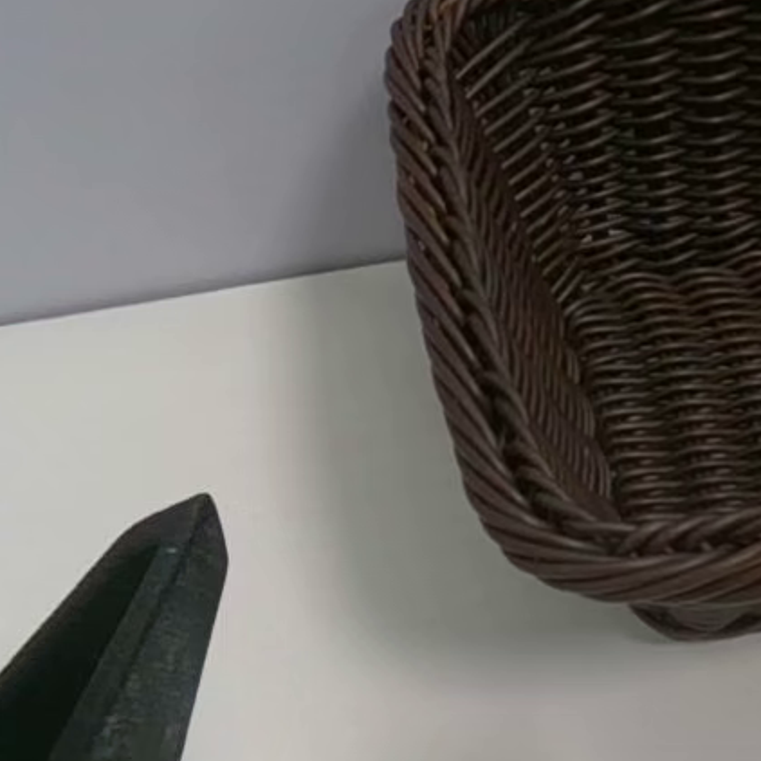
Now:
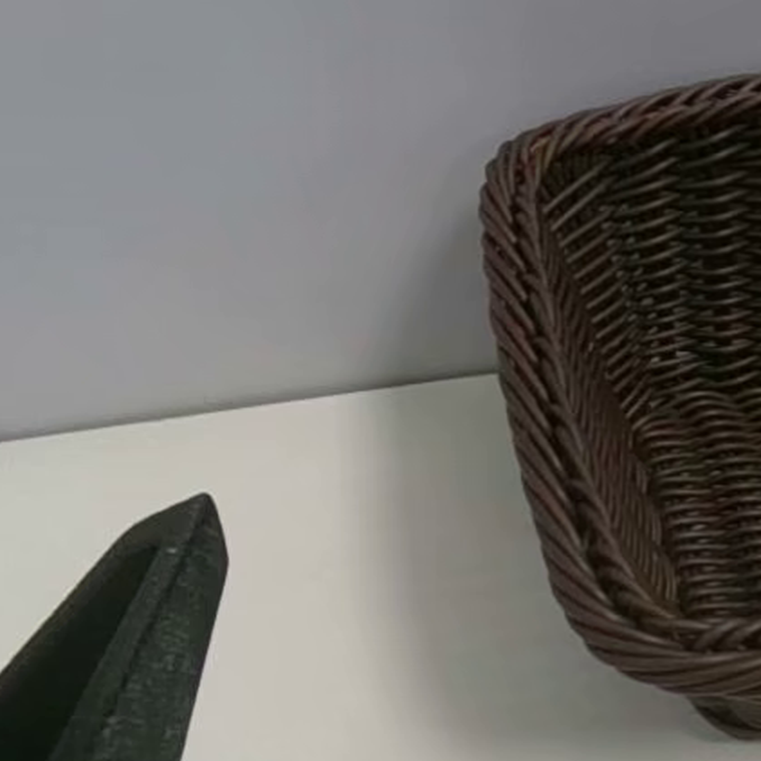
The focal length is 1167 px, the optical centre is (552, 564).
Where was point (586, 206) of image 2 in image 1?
[504, 70]
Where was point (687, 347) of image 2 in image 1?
[621, 225]
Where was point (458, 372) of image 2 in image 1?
[373, 258]
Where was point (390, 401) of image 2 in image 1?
[304, 290]
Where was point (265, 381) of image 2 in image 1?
[173, 271]
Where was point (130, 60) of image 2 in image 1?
out of view
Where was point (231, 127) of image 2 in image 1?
out of view
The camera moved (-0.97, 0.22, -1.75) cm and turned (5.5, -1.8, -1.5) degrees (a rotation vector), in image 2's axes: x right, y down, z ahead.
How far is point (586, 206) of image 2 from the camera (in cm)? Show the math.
Same point in image 1: (504, 70)
Lens distortion: small
With the camera's turn undone = (504, 70) rotated by (-5.5, 1.8, 1.5) degrees = (553, 197)
Disparity in x = 553 - 586 = -33 px
Pixels from centre = 553 - 552 = 1 px
Depth = (focal length × move right - pixels from centre × move ahead) / disparity = (1167 × (-0.97) - 1 × (-1.75)) / (-33) = (-1131.99 - (-1.75)) / (-33) = -1130.24 / (-33) = 34.2 cm
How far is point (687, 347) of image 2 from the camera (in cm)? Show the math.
Same point in image 1: (621, 225)
Lens distortion: small
With the camera's turn undone = (621, 225) rotated by (-5.5, 1.8, 1.5) degrees = (663, 345)
Disparity in x = 663 - 687 = -24 px
Pixels from centre = 663 - 552 = 111 px
Depth = (focal length × move right - pixels from centre × move ahead) / disparity = (1167 × (-0.97) - 111 × (-1.75)) / (-24) = (-1131.99 - (-194.25)) / (-24) = -937.74 / (-24) = 39.1 cm
